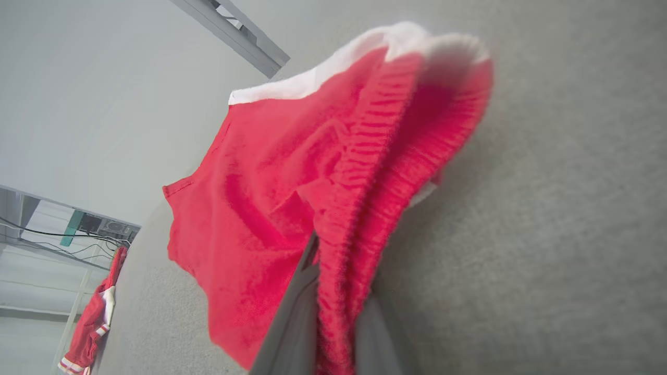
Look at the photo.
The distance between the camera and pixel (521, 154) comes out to 97 millimetres.
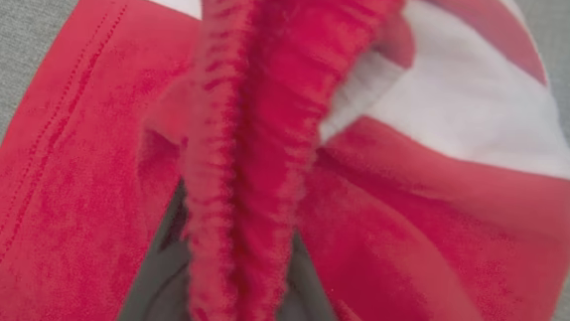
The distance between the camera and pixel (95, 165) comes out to 178 millimetres.
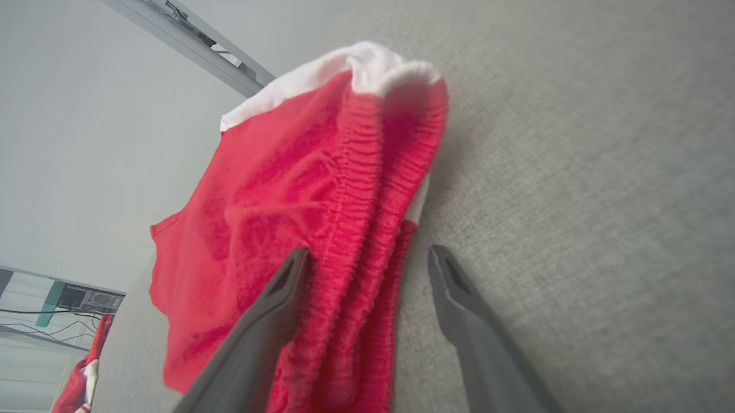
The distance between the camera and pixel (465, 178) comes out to 99 millimetres.
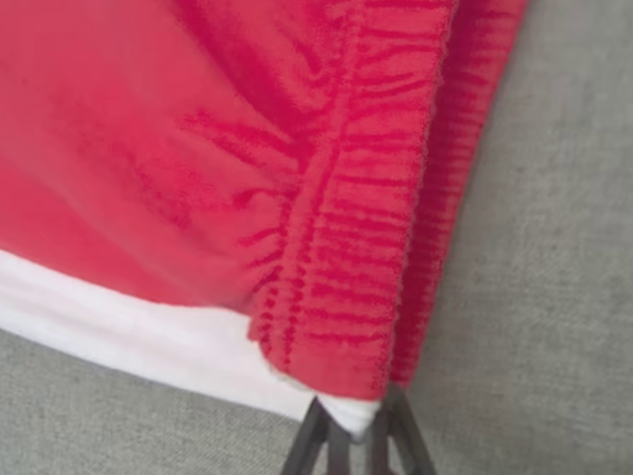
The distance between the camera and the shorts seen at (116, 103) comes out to 147 millimetres.
